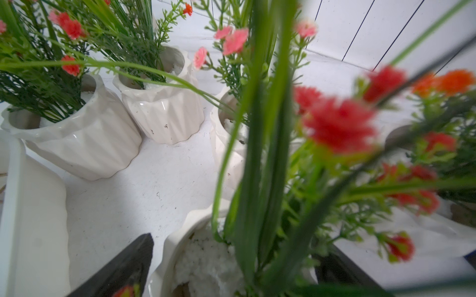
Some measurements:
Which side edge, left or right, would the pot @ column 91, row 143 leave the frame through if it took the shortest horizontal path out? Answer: Left
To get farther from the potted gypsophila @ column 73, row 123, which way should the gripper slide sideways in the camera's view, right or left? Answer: Right
